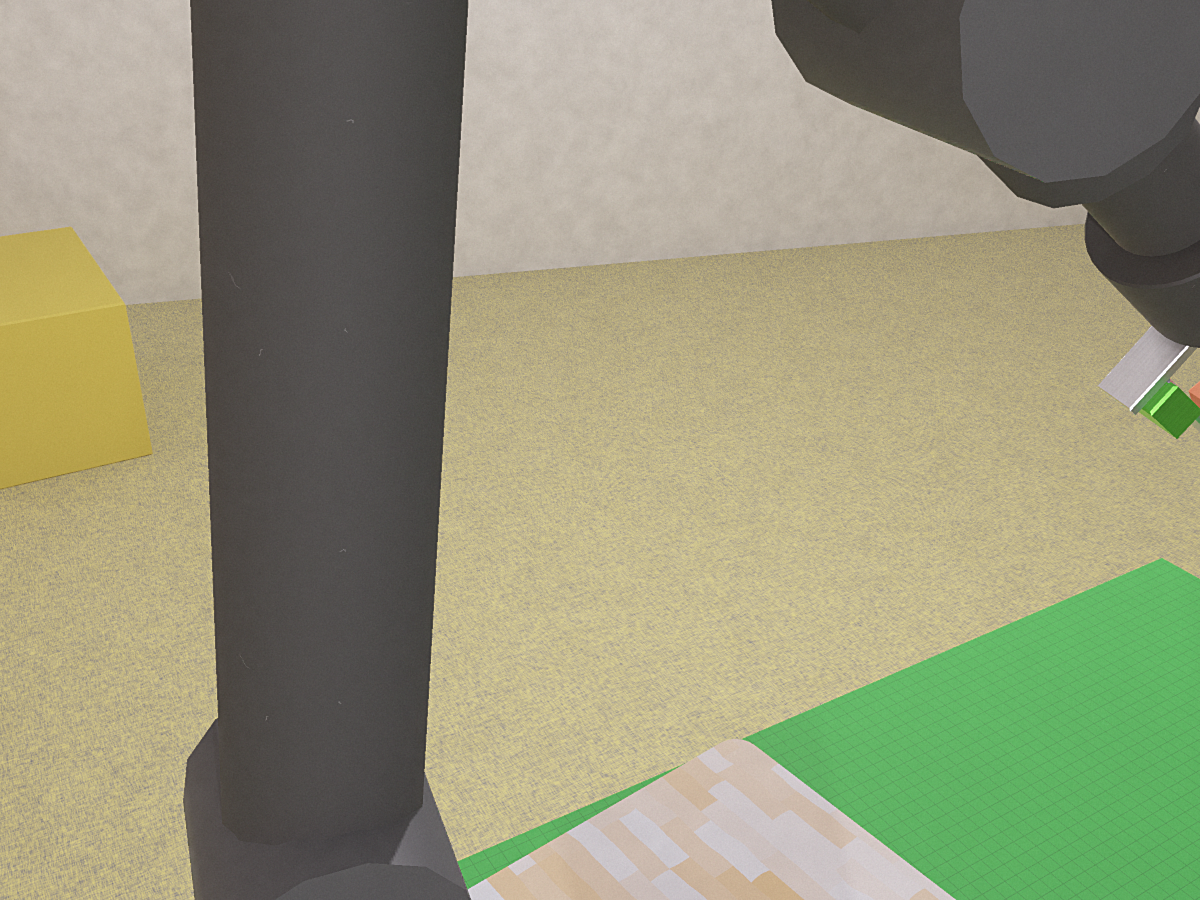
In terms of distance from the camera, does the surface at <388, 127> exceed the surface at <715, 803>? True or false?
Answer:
False
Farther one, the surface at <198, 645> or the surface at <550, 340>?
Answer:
The surface at <550, 340>
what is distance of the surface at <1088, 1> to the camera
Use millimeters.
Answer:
307mm
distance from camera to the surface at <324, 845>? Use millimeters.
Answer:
394mm
